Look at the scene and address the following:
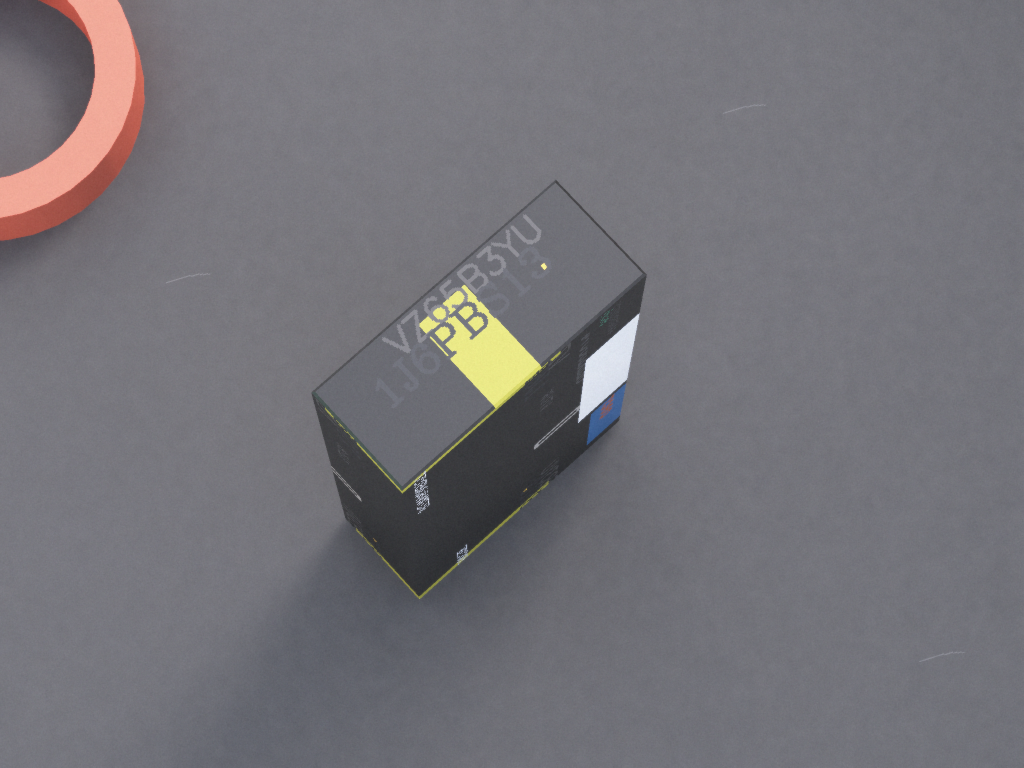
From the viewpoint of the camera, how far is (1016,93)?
3.122ft

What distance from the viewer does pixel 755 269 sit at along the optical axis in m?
0.936

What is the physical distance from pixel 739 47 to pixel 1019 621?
21.8 centimetres

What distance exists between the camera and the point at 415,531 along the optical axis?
2.630 feet

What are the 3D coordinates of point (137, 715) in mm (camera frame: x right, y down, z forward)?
(-121, 107, 898)

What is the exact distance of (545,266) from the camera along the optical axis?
0.752 metres

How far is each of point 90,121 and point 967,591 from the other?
1.079 ft

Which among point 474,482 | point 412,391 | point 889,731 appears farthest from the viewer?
point 889,731

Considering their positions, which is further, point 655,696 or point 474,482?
point 655,696

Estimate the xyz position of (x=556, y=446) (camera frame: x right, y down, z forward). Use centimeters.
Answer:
(1.4, 2.0, 86.8)

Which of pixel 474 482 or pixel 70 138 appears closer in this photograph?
pixel 474 482

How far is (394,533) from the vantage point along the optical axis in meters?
0.826

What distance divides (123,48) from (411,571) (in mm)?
207

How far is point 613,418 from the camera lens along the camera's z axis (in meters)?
0.909

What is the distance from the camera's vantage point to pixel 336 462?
81.6 cm

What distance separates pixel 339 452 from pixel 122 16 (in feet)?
0.708

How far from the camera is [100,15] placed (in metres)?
0.931
